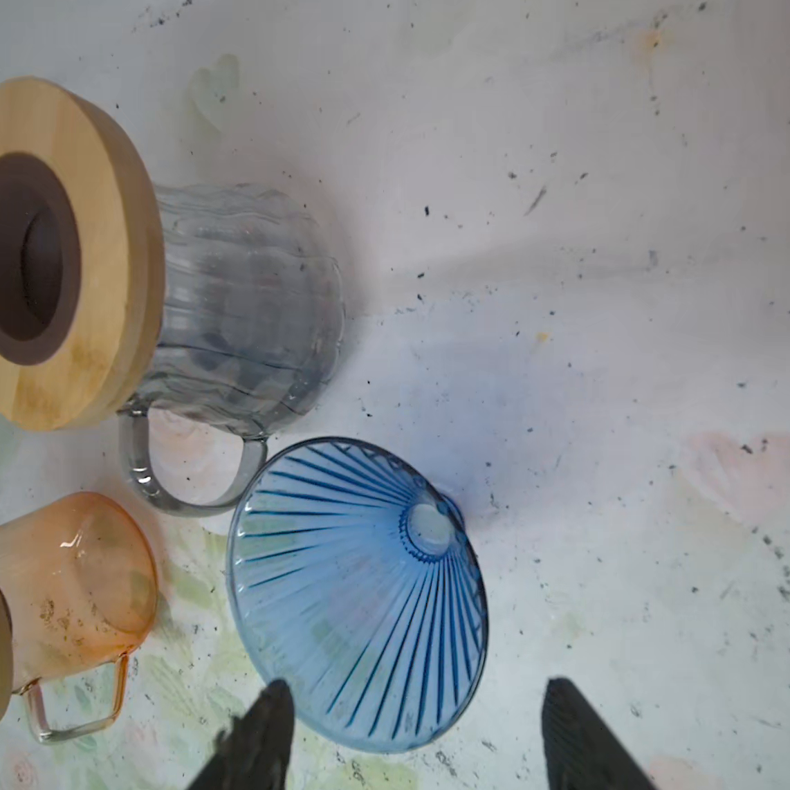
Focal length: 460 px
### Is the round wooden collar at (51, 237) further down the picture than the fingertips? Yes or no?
no

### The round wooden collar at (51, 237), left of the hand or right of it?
left

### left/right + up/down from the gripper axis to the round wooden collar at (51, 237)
11.6 cm to the left and 7.5 cm up

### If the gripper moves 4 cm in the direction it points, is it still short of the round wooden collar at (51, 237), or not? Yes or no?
yes

